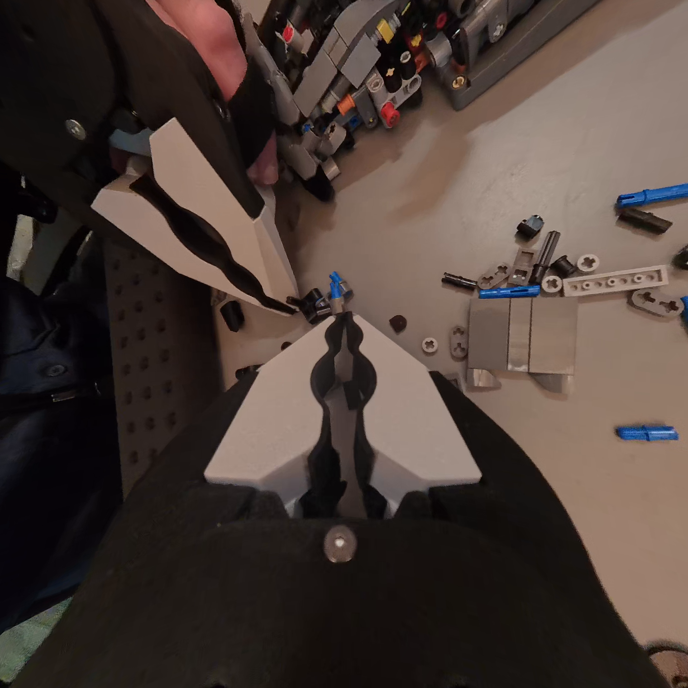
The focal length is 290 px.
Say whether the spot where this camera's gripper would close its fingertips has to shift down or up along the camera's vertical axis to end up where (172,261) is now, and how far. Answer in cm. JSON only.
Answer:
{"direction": "up", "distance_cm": 2.7}

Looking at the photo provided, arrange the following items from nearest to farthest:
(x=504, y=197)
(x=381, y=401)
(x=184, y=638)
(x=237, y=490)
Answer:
(x=184, y=638)
(x=237, y=490)
(x=381, y=401)
(x=504, y=197)

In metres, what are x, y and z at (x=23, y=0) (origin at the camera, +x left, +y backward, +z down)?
(0.087, -0.078, -0.093)

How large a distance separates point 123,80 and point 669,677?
279 mm

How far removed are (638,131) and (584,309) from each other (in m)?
0.08

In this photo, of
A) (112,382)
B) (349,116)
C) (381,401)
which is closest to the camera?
(381,401)

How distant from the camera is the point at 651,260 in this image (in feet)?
0.38

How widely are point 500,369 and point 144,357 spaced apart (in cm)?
22.9

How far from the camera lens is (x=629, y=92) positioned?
122mm

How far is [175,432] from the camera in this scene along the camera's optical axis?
191mm

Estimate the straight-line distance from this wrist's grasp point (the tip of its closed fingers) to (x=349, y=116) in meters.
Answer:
0.11

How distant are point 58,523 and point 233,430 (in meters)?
0.34

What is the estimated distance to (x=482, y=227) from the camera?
0.14 metres

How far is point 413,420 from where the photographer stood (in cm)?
7.8

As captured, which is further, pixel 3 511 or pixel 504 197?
pixel 3 511

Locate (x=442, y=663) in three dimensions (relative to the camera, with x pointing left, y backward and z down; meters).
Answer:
(-0.013, -0.038, 0.042)

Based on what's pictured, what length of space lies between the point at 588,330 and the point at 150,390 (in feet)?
0.85

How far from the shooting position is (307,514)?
0.557 feet

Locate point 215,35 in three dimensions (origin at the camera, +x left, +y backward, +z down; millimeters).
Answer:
(48, -108, -115)

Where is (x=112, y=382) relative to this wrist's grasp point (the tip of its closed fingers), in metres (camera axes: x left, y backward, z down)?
(0.248, -0.156, 0.056)

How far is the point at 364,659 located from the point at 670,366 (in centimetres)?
14.7

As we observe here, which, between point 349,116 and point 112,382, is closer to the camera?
point 349,116

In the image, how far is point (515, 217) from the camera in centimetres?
13.7

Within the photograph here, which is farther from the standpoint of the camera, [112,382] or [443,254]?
[112,382]

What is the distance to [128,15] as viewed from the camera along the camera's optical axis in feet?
0.27

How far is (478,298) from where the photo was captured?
0.13 meters

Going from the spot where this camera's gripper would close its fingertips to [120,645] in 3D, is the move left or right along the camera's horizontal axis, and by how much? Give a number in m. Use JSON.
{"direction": "left", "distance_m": 0.031}
